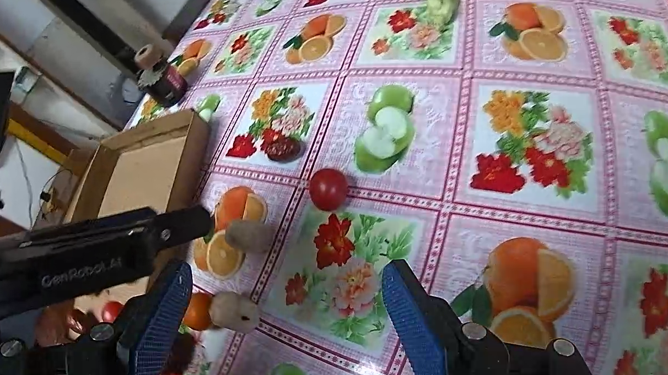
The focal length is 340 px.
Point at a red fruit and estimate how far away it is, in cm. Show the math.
Pixel: (328, 188)
Edges: (328, 168), (328, 211)
Size in pixels = 211 - 168 = 43 px
Real size ≈ 3.2 cm
Depth = focal length × real size / size in pixels = 340 × 3.2 / 43 = 25.3 cm
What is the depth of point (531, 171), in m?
0.19
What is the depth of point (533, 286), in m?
0.16
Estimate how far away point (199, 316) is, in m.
0.25
